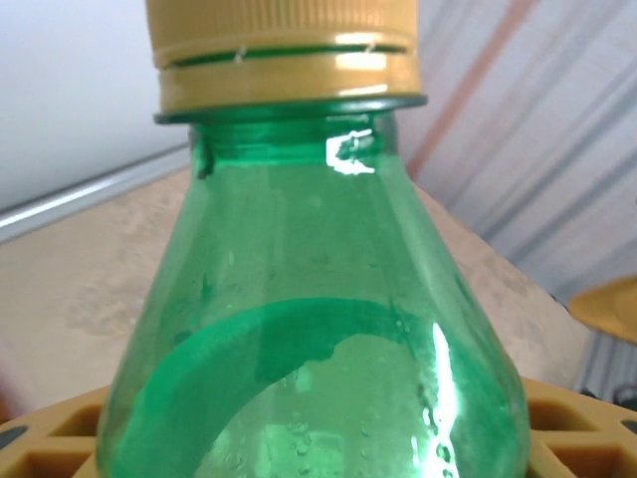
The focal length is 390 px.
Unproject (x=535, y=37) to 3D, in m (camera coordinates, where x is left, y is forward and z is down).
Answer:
(-0.368, 0.637, -0.330)

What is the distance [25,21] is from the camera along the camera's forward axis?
42.9 centimetres

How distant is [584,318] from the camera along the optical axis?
31.2 cm

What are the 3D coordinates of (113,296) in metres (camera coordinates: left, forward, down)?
(0.257, 0.494, 0.077)

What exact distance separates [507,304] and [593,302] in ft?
1.344

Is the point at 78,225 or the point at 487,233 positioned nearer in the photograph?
the point at 78,225

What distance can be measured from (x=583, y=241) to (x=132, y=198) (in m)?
0.805

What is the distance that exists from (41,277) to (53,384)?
0.460 ft

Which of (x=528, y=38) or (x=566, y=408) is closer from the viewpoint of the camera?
(x=566, y=408)

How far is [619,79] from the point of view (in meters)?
0.594

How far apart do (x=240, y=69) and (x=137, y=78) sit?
2.038ft

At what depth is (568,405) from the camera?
6.8 centimetres

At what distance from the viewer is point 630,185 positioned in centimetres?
64.3

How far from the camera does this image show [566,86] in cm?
63.9

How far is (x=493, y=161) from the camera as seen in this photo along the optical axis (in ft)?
2.535

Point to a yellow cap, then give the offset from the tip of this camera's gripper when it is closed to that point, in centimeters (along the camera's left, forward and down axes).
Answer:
[284,50], offset (0.5, -4.2, -5.9)

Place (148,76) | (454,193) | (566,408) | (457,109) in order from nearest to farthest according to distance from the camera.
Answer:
(566,408), (148,76), (457,109), (454,193)

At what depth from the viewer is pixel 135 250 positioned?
54.2cm
